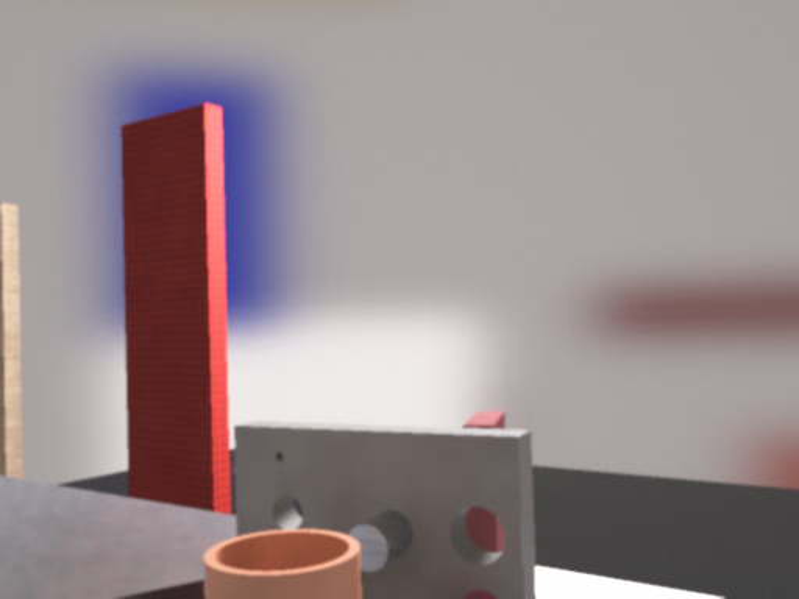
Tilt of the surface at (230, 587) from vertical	0 degrees
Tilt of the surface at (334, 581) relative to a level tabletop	90 degrees
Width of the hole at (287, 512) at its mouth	20 mm
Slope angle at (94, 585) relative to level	0 degrees
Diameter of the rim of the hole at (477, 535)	29 mm
